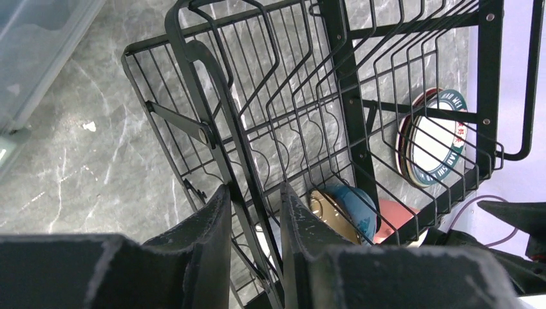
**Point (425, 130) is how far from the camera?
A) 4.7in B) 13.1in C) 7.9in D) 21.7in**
D) 21.7in

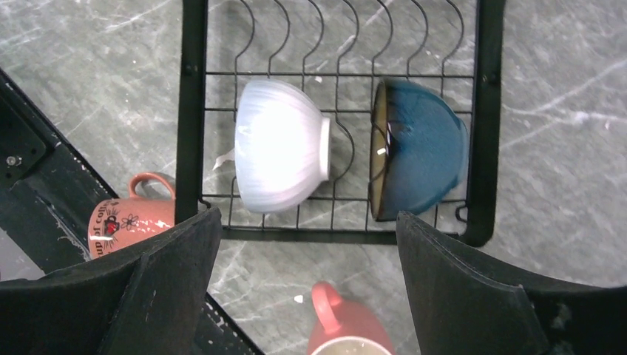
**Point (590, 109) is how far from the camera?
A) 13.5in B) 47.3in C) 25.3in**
A) 13.5in

